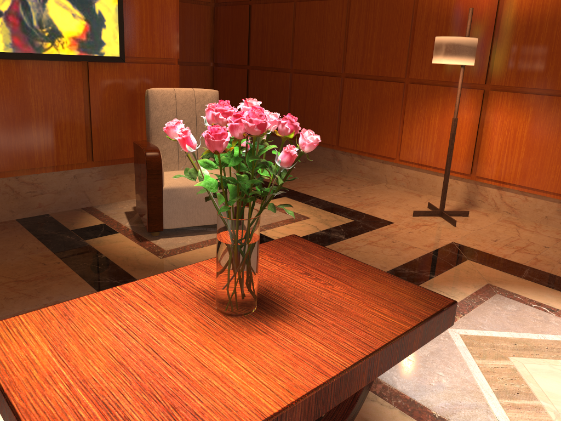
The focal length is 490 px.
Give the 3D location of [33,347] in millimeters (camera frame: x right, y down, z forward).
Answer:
(-594, 375, 1167)

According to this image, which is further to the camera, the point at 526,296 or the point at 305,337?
the point at 526,296

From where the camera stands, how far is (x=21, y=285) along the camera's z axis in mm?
2563

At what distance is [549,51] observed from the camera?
12.4 feet

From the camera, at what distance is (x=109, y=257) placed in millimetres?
2960

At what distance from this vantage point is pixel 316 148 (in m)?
5.79

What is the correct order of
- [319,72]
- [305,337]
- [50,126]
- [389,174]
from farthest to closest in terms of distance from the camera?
[319,72] → [389,174] → [50,126] → [305,337]

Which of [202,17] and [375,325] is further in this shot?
[202,17]

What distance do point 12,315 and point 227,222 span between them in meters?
1.59

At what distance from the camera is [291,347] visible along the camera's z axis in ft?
4.00

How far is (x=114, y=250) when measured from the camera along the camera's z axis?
10.1ft

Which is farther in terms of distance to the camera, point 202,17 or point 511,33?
point 202,17

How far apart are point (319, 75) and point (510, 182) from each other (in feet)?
7.92

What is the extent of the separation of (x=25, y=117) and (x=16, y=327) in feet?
8.34

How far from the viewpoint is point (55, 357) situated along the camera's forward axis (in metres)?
1.13

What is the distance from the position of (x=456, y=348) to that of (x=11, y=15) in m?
3.26

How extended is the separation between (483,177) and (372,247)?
5.23 ft

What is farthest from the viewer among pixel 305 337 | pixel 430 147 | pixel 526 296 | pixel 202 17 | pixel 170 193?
pixel 202 17

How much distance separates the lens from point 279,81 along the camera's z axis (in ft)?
19.7

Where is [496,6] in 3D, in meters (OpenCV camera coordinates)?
(1.79, -1.53, 4.01)

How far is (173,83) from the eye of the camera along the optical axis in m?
4.10

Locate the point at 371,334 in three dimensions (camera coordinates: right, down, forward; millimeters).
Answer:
(242, 383, 1297)

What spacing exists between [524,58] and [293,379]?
3.73m
